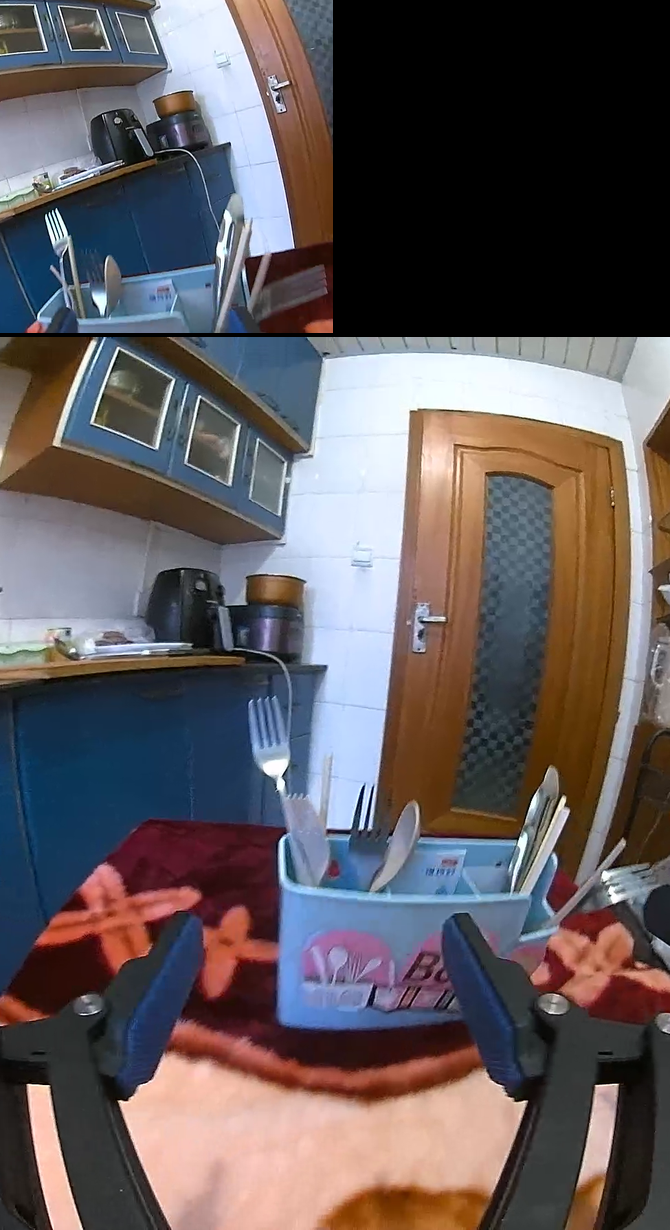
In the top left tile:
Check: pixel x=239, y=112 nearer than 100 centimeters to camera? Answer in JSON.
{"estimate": false}
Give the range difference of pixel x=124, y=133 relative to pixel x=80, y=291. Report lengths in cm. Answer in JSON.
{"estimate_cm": 108}
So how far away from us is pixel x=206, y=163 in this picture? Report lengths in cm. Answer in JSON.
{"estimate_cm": 148}
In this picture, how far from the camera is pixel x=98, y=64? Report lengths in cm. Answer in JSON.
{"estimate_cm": 135}
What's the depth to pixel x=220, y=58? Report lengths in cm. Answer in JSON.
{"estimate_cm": 154}
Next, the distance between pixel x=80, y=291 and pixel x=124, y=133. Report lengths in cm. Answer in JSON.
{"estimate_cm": 112}
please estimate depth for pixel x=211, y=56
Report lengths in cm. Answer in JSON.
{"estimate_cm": 158}
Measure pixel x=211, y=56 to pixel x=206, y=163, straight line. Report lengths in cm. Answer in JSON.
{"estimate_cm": 61}
